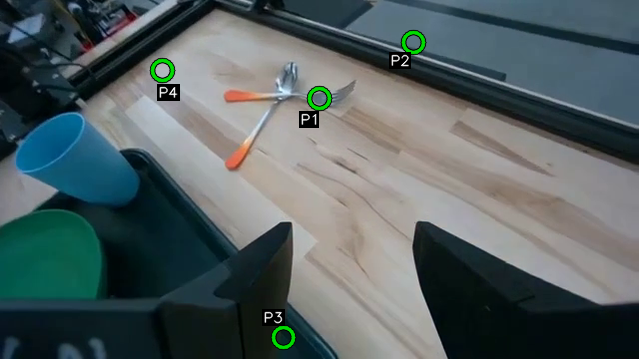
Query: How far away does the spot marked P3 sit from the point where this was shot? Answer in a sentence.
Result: The range from the camera to the spot marked P3 is 0.270 meters.
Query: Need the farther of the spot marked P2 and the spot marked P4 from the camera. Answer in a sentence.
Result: Between the spot marked P2 and the spot marked P4, the object deeper in the scene is the spot marked P2.
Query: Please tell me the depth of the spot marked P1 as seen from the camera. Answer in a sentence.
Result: From the viewpoint of this photo, the spot marked P1 is 0.424 meters away.
